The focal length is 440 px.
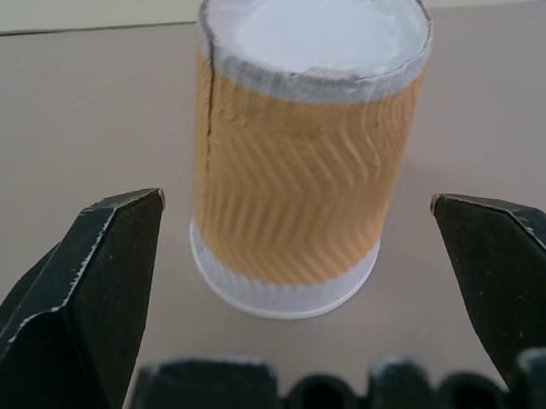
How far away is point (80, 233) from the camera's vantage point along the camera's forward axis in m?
0.07

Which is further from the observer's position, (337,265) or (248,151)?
(337,265)

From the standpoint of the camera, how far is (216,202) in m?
0.12

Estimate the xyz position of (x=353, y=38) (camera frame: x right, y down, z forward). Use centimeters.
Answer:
(1.9, -3.9, 10.1)

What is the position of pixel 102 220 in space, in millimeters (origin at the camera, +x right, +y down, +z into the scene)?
(-28, 3, 71)

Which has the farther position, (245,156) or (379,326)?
(379,326)

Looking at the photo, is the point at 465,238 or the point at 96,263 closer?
the point at 96,263

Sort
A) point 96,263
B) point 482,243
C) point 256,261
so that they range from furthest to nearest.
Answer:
point 256,261, point 482,243, point 96,263

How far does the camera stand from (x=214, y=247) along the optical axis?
0.430ft

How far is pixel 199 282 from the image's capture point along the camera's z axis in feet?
0.47

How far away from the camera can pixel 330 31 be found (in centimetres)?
10.2

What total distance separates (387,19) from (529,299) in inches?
2.88

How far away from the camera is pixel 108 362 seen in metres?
0.07

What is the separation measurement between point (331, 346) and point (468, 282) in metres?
0.05

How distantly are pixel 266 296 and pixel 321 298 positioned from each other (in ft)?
0.06

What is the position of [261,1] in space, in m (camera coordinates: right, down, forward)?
(-0.003, -0.052, 0.110)

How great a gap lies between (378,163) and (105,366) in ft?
0.26

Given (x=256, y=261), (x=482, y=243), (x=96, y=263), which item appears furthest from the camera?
(x=256, y=261)

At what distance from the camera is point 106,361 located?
0.217 feet

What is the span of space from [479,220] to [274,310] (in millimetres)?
72

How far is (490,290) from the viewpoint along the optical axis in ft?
0.27

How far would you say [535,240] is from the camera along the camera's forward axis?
70 millimetres
